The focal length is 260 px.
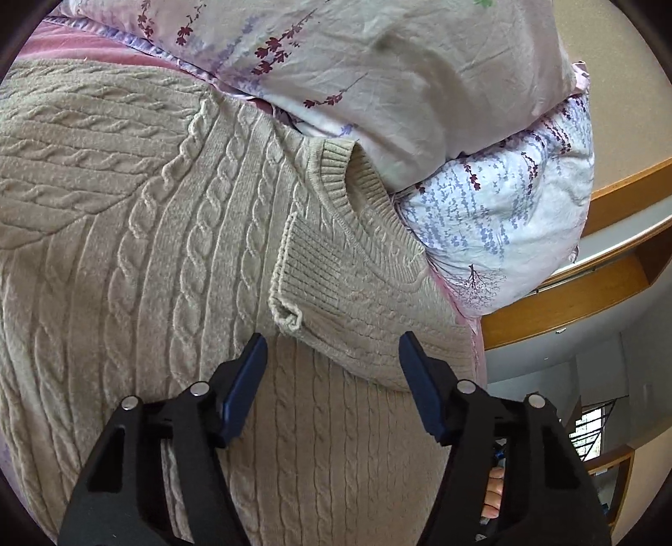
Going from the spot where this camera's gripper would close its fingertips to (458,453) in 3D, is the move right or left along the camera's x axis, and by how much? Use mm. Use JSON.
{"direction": "right", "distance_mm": 31}

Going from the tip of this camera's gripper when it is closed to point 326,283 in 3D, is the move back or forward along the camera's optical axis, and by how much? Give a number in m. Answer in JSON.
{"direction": "forward", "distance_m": 0.044}

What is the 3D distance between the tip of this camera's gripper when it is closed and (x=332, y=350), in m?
0.030

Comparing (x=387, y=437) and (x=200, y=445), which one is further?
(x=387, y=437)

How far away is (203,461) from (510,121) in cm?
32.8

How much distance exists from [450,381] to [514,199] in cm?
28.9

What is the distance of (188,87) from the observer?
0.113 metres

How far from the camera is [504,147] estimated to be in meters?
0.246

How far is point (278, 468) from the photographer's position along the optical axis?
9.7cm

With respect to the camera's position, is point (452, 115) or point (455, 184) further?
point (455, 184)

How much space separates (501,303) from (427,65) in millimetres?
439

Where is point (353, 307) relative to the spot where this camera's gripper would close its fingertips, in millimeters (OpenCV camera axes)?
(14, -10, 60)

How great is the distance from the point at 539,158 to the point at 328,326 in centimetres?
31.6

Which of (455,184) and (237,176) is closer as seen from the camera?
(237,176)

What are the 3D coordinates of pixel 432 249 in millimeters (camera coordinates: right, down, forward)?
(134, -34, 334)

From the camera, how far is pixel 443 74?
0.440 feet

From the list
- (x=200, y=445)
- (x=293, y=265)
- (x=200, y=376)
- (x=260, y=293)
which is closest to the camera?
(x=200, y=445)

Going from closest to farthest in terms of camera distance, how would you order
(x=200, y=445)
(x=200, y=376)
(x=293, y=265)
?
(x=200, y=445) < (x=200, y=376) < (x=293, y=265)

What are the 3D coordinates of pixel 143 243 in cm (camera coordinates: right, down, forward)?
(-7.9, -1.3, 8.5)

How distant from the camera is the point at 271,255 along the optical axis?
143 mm

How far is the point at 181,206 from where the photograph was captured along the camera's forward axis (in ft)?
0.342

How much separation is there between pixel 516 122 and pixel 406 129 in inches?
5.60

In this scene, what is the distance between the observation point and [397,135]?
18.9cm

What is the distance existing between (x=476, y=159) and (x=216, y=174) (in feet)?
0.912

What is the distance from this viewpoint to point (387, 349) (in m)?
0.211

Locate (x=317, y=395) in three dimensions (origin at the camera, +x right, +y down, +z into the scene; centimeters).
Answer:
(-1.0, 6.9, 13.6)

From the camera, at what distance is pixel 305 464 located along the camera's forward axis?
110mm
